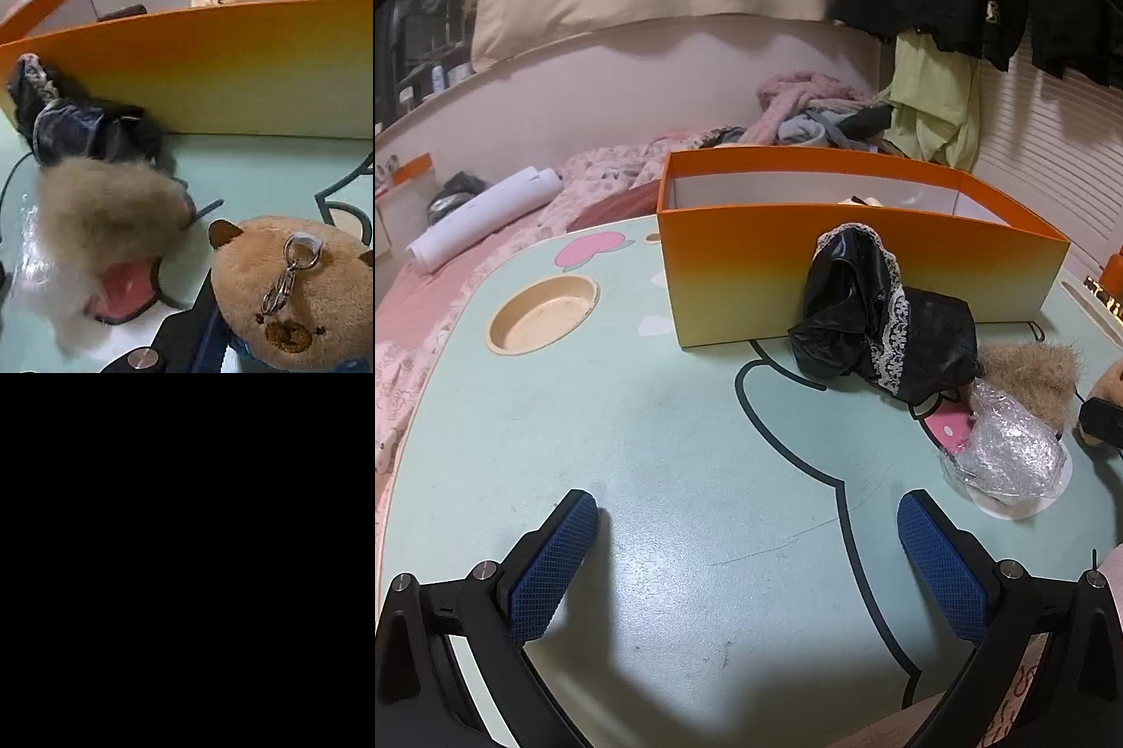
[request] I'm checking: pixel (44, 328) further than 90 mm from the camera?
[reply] Yes.
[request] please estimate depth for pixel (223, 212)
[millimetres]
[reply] It's 162 mm away.
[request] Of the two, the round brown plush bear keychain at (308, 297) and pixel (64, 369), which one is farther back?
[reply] Probably pixel (64, 369).
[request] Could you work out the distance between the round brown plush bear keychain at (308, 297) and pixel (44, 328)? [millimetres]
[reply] Straight line: 117 mm.
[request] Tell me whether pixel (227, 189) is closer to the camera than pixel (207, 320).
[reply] No.
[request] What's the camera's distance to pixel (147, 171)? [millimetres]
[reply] 149 mm.
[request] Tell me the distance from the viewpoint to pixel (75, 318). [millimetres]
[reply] Estimated at 153 mm.
